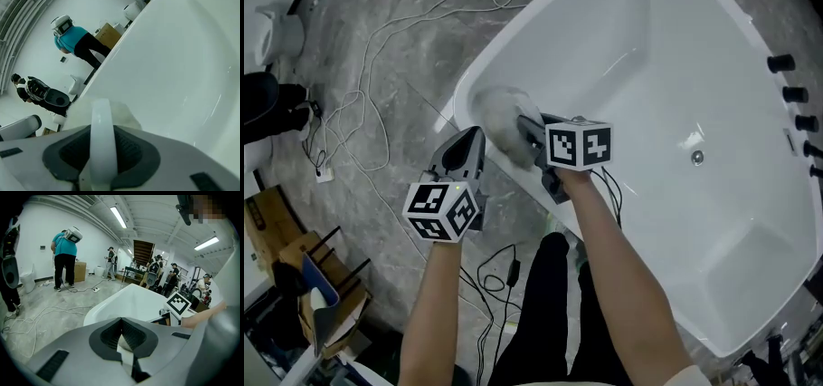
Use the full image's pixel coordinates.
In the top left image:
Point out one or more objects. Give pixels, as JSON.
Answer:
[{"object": "tub wall", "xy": [193, 60]}]

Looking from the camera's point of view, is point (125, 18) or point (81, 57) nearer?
point (81, 57)

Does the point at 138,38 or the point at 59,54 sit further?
the point at 59,54

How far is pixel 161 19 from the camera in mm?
185

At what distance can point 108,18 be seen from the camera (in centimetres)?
184.8

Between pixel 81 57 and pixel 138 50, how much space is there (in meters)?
1.290

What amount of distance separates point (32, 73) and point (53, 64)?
0.790m

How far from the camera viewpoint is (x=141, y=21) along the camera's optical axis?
7.00 inches

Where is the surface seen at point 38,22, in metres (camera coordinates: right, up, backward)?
(-2.159, 1.992, -1.115)

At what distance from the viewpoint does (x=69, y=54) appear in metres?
1.912

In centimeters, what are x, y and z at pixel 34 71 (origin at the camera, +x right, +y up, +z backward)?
(-247.7, 65.4, -164.6)

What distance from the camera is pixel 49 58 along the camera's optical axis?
5.635ft

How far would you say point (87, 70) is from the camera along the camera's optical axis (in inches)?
91.73

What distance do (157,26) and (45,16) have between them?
302.0 centimetres

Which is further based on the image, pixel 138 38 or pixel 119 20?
pixel 119 20

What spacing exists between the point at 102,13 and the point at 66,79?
2314mm

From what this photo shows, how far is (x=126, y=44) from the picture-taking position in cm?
18.7

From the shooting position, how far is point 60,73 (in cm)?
201.6
